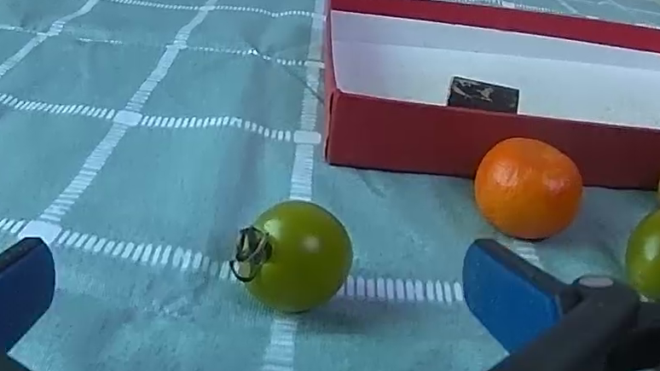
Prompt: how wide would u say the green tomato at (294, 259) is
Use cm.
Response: I'd put it at 3cm.

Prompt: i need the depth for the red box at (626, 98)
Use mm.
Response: I'd say 373mm.

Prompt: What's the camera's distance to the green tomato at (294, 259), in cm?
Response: Depth: 18cm.

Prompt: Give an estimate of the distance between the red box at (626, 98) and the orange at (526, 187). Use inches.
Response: I get 8in.

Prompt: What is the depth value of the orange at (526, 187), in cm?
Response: 22cm from the camera.

